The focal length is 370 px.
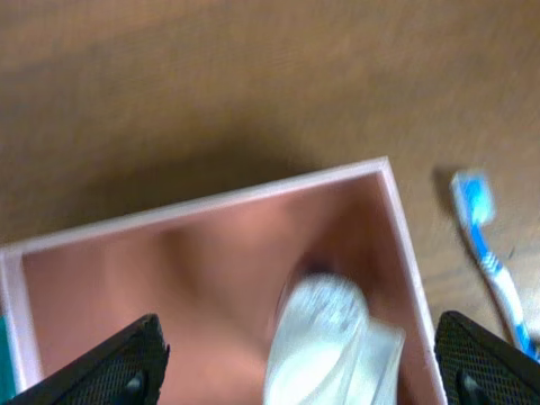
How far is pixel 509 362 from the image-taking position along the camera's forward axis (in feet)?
0.203

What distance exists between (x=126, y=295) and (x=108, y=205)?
0.069 m

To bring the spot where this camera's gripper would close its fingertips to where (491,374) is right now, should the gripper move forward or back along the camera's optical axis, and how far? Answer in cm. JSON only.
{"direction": "back", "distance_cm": 2.9}

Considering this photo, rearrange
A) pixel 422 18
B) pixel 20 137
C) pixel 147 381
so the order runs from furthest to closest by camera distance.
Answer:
1. pixel 20 137
2. pixel 422 18
3. pixel 147 381

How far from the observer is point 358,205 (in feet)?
0.855

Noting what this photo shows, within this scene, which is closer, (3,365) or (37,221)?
(3,365)

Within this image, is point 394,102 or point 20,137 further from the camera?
point 20,137

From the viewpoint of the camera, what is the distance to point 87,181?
0.954 feet

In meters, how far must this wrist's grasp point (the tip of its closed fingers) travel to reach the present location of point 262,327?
0.181

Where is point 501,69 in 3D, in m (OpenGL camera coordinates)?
(0.181, 0.105, -0.268)

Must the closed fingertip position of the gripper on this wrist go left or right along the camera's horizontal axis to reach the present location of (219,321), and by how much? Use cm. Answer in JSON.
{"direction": "left", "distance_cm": 4.4}

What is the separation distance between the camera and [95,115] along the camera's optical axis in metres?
0.296

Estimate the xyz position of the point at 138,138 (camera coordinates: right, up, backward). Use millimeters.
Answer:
(-99, 49, -291)

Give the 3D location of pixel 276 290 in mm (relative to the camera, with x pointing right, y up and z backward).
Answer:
(5, -65, -268)

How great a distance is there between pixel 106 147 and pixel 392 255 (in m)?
0.226

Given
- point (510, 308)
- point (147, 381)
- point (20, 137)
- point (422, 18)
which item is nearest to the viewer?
point (147, 381)

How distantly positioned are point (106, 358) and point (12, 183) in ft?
0.918

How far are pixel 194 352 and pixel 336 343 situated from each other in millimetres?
158

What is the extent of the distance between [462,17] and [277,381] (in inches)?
11.69

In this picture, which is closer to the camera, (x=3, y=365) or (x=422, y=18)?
(x=3, y=365)

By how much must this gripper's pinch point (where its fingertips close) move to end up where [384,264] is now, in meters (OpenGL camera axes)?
(0.066, -0.007, -0.138)

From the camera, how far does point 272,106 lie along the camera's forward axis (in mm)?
283

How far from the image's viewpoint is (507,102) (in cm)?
26.5

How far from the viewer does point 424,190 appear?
265 millimetres

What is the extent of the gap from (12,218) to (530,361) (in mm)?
334

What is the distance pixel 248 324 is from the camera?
0.877 ft

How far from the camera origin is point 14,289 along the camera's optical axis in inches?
7.66
